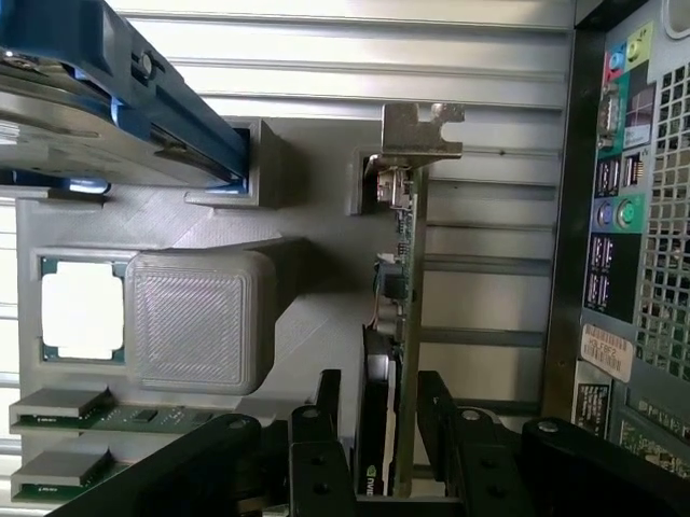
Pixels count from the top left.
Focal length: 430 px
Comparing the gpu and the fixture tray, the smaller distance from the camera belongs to the gpu.
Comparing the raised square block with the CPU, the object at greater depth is the CPU.
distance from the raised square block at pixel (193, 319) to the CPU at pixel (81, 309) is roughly 17 centimeters
